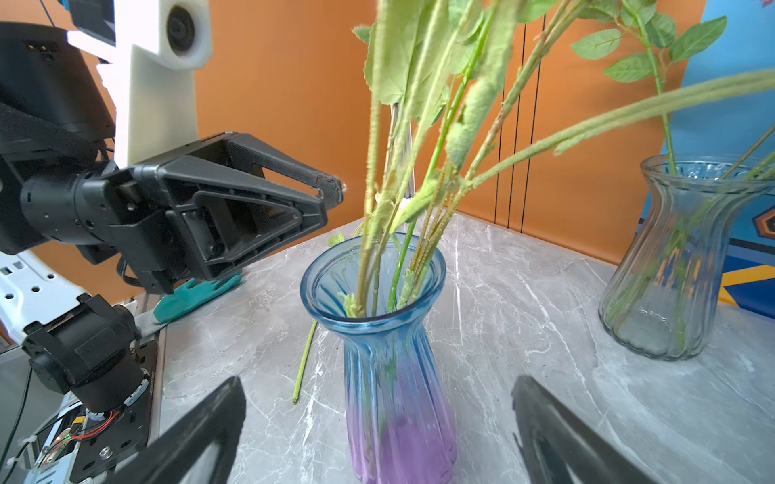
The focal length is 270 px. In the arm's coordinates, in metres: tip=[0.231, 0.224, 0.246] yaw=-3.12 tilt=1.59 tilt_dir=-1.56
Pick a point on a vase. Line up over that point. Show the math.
Vase: pixel (399, 416)
Spot straight below the gripper: below the picture
Error right in the picture ≈ -0.001 m
Error up in the picture ≈ 0.067 m
Picture right, in the arm's axes = (cos(yaw), sin(yaw)) = (cos(-3.12), sin(-3.12)) = (-1.000, -0.022)
Picture up, in the arm's axes = (-sin(yaw), cos(yaw)) = (0.022, -1.000)
Move = error right × picture right + error up × picture up = -0.001 × (-1.000, -0.022) + 0.067 × (0.022, -1.000) = (0.002, -0.067) m
New position = tip + move = (0.231, 0.224) + (0.002, -0.067) = (0.233, 0.157) m
Distance to move = √(0.002² + (-0.067)²) = 0.067 m
Lined up to begin with (within 0.02 m)? 0.067 ≥ 0.02, so no
